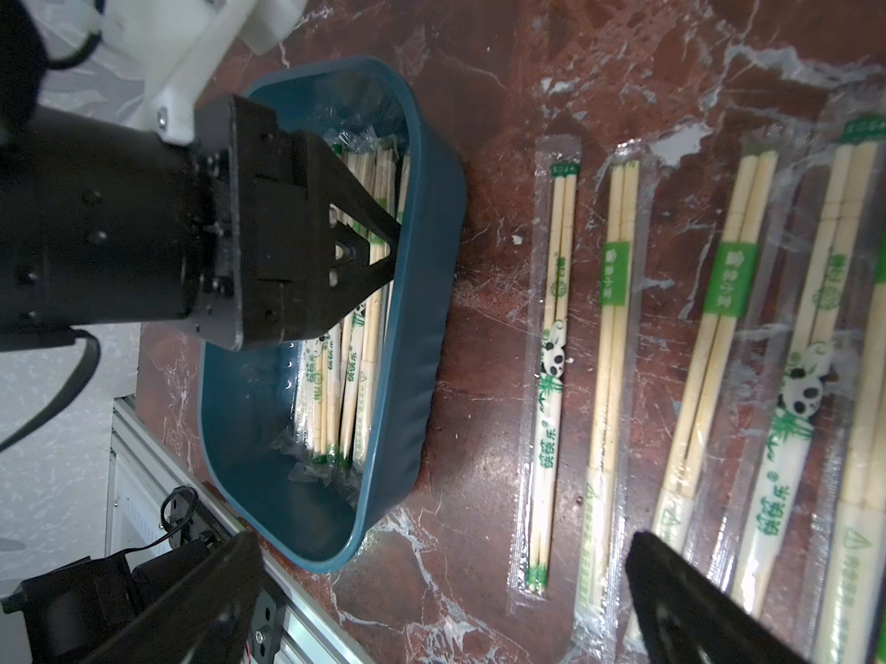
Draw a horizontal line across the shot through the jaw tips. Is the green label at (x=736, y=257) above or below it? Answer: Above
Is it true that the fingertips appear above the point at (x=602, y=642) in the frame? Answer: Yes
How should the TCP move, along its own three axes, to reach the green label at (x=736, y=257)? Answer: Right 112 millimeters; up 48 millimeters; forward 79 millimeters
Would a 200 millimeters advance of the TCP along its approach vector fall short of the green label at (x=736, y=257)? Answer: No
